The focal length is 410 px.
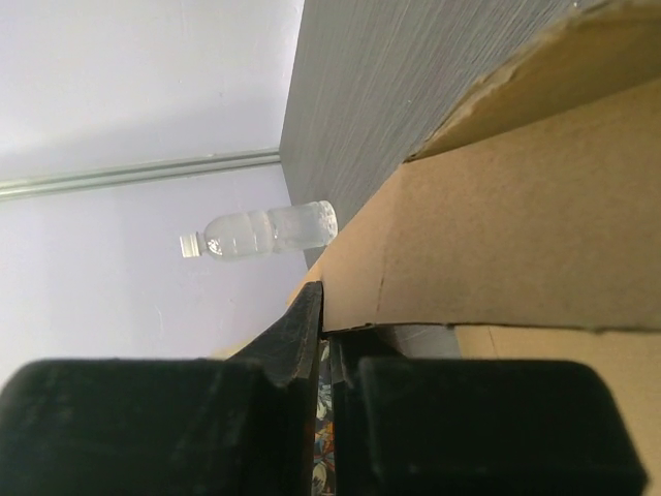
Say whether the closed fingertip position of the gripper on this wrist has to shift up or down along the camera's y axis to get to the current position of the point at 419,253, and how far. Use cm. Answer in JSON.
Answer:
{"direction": "up", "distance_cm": 1.7}

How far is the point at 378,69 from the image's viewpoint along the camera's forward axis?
0.361 m

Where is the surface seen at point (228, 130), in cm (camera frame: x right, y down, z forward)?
(-20.6, -23.3, 80.7)

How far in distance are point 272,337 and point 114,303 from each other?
789 mm

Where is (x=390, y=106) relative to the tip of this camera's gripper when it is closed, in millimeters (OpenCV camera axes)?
(54, -140, 201)

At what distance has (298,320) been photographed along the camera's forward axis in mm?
106

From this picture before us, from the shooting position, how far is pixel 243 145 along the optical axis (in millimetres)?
868

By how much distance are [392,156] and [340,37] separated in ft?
0.535

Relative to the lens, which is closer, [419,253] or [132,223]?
[419,253]

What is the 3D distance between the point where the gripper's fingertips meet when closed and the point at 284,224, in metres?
0.402

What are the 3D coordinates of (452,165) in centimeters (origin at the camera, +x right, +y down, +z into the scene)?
(2.2, -1.5, 7.5)

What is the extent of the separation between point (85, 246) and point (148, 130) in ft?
0.860

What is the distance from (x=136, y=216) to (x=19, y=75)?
1.053 feet

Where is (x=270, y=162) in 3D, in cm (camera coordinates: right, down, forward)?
(-14.1, -19.3, 91.9)

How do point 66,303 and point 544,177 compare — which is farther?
point 66,303

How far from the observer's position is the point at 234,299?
2.687ft

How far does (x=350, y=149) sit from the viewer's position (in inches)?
18.16

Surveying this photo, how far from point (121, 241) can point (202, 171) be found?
0.723 ft

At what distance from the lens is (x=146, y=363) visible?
0.035 meters

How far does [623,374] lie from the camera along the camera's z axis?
0.603ft

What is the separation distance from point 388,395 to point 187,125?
2.648 feet

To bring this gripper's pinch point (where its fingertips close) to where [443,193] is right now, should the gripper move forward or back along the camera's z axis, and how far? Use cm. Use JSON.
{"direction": "back", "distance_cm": 7.4}

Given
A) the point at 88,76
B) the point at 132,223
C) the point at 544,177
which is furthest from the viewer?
the point at 132,223

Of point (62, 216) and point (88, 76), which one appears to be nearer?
point (88, 76)

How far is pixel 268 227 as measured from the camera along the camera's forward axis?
0.535 m

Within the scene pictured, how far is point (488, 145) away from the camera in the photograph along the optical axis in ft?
0.230

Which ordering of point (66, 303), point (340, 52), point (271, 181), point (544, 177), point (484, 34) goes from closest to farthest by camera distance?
point (544, 177)
point (484, 34)
point (340, 52)
point (66, 303)
point (271, 181)
